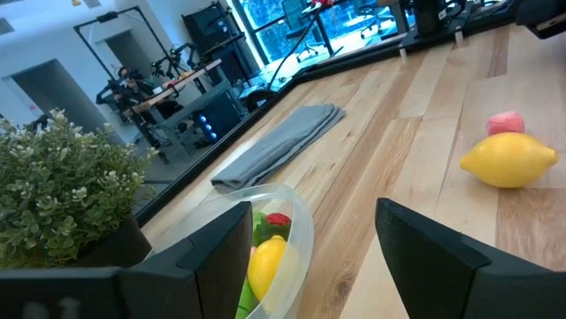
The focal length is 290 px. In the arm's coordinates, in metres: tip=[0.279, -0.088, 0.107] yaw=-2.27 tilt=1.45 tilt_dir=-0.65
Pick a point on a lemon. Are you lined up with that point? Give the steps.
Lemon: at (509, 159)
Spot straight below the gripper: below the image
Error right in the image ≈ 0.137 m
Error up in the image ≈ 0.107 m
Image right, in the arm's axes = (cos(yaw), sin(yaw)) = (cos(-2.27), sin(-2.27)) = (-0.644, -0.765)
Image up, in the arm's axes = (-sin(yaw), cos(yaw)) = (0.765, -0.644)
Move = error right · image right + error up · image up = 0.137 · (-0.644, -0.765) + 0.107 · (0.765, -0.644) = (-0.006, -0.174) m
Goal = tip + move = (0.279, -0.088) + (-0.006, -0.174) = (0.273, -0.262) m
Distance to move = √((-0.006)² + (-0.174)²) = 0.174 m
Lined up (within 0.02 m)? 0.174 ≥ 0.02, so no
